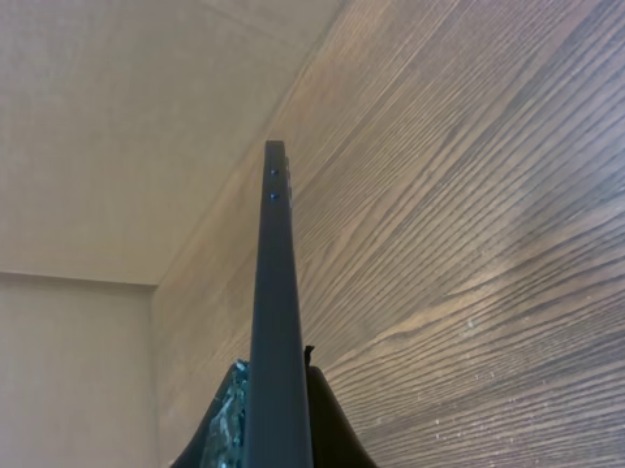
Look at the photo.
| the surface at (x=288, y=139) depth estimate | 58.1 centimeters. |
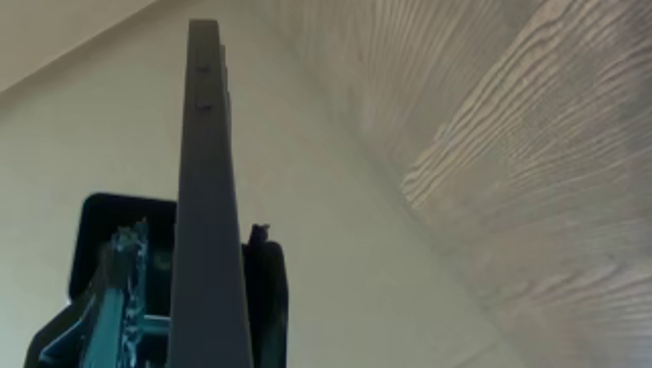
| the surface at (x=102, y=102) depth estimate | 91.6 centimeters. |
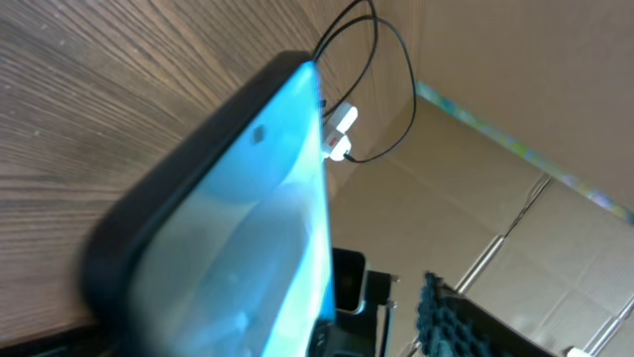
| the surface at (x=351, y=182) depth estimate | 100.0 centimeters. |
